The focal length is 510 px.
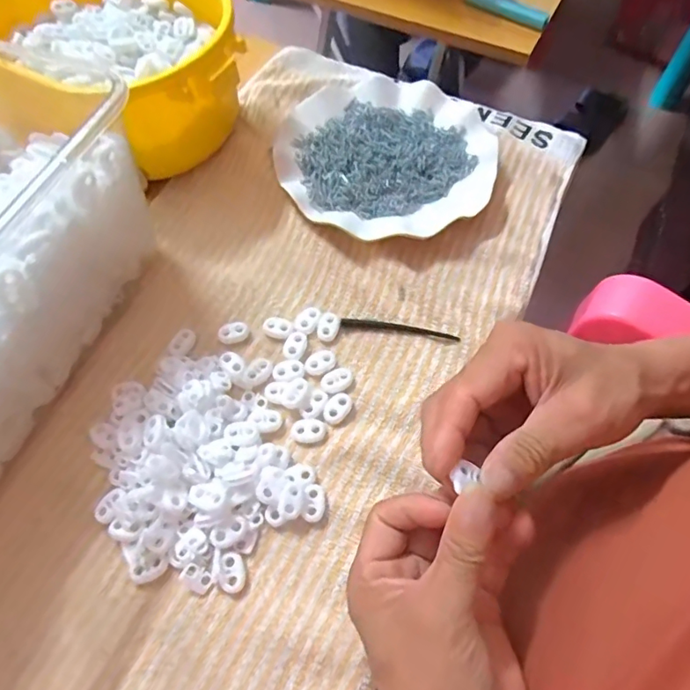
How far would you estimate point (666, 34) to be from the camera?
1.150 meters

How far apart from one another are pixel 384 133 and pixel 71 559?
399 millimetres

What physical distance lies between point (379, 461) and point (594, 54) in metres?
1.350

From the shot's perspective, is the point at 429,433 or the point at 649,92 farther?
the point at 649,92

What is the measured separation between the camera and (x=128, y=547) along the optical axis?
0.305 metres

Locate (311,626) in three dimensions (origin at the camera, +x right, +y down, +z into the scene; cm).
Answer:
(-1.9, 15.7, 28.5)

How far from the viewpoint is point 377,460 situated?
328 mm

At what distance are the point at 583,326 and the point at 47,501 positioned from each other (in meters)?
0.489

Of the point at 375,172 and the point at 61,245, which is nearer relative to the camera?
the point at 61,245

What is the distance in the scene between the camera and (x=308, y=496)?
0.314m

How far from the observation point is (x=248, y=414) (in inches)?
13.44

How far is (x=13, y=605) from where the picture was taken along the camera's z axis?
291 mm

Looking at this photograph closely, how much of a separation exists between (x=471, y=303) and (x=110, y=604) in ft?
1.008

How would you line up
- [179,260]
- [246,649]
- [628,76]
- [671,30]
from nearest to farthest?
1. [246,649]
2. [179,260]
3. [671,30]
4. [628,76]

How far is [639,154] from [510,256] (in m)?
1.215

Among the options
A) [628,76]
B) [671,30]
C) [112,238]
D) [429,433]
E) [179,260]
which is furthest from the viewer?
[628,76]

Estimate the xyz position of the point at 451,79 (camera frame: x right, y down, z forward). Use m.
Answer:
(0.262, -0.649, 1.248)

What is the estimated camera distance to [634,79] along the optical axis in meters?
1.249

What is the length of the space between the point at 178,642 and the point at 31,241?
0.775ft

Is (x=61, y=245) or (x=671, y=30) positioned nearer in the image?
(x=61, y=245)

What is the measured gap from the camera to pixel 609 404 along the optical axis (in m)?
0.245

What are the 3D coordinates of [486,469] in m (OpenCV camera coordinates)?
(0.068, 0.060, 0.245)

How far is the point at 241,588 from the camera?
294 millimetres
